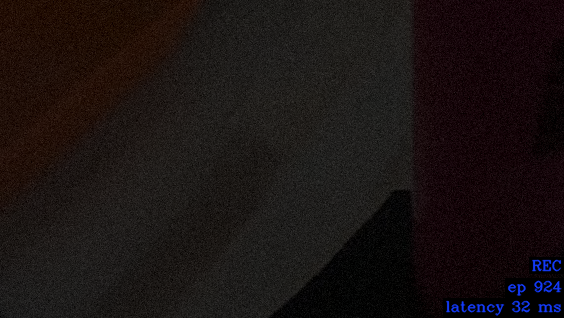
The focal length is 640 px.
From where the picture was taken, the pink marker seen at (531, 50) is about 5 centimetres away.
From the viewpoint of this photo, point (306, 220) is 32 centimetres away.
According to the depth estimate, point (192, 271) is 30 centimetres from the camera.
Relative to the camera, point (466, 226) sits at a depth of 6 centimetres.
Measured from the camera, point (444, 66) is 5 centimetres away.
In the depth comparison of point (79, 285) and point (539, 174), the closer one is point (539, 174).
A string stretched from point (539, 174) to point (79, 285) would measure 26 centimetres.
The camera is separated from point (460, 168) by 6 centimetres.
